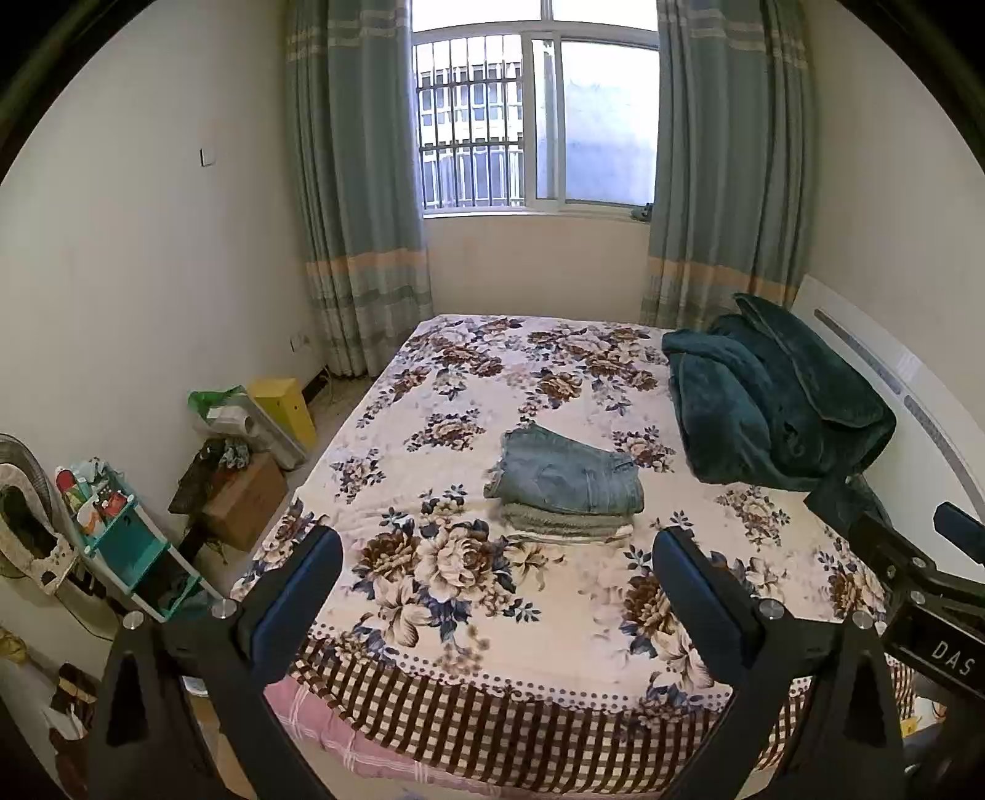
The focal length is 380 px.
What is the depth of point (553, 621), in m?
0.683
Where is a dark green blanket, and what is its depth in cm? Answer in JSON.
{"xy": [771, 407], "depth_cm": 95.4}
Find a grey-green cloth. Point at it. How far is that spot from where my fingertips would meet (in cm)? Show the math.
Where the fingertips would meet: pixel (495, 514), depth: about 13.1 cm
Grey-green cloth: pixel (545, 471), depth: about 82.3 cm
Forward = object depth - fingertip depth = 82.3 - 13.1 = 69.2 cm
Right of the fingertips: about 11.0 cm
Down from the fingertips: about 8.6 cm
Straight-line distance = sqrt(forward^2 + right^2 + down^2) = sqrt(69.2^2 + 11.0^2 + 8.6^2) = 70.6 cm
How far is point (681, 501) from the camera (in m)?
0.933
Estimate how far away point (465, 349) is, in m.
1.634
